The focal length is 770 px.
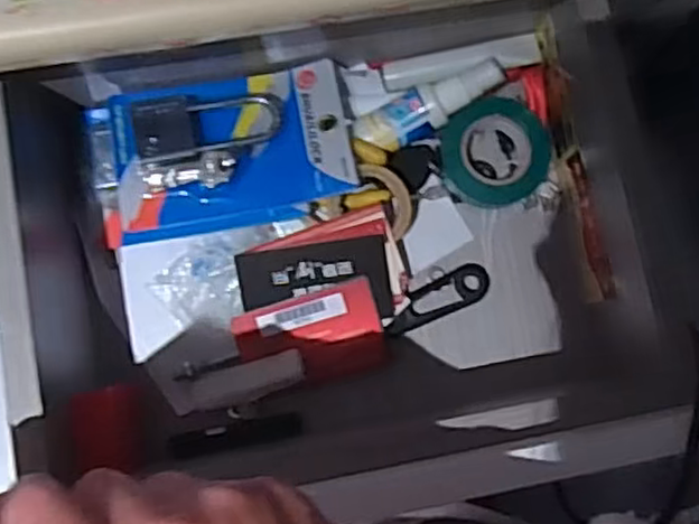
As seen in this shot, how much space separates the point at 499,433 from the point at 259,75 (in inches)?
9.86

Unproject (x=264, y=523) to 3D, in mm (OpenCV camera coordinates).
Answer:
(-26, 79, 236)

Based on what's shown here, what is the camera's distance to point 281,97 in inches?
18.21

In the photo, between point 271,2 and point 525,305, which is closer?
point 271,2

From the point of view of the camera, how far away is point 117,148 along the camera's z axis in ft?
1.49

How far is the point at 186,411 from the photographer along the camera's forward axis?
466 mm

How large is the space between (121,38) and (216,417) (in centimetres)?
23.2

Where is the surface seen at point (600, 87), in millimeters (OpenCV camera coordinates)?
(134, -93, 401)

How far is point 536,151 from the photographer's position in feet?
1.56

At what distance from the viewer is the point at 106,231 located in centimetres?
47.6

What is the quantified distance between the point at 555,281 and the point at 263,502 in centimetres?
29.7

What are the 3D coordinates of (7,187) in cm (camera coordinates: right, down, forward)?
(-17.1, -3.7, 39.0)

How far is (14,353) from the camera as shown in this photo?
378 millimetres

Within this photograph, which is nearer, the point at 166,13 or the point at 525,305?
the point at 166,13

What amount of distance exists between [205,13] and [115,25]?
0.131 feet

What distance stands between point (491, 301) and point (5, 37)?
0.31 metres

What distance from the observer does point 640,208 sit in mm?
393

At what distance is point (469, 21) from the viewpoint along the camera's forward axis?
463mm

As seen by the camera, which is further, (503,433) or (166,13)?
(503,433)

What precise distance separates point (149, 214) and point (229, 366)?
0.10 meters

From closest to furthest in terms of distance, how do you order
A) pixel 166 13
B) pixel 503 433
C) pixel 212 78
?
pixel 166 13 < pixel 503 433 < pixel 212 78

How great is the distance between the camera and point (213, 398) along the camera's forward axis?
0.46m

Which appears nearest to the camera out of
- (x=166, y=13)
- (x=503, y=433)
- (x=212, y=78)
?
(x=166, y=13)
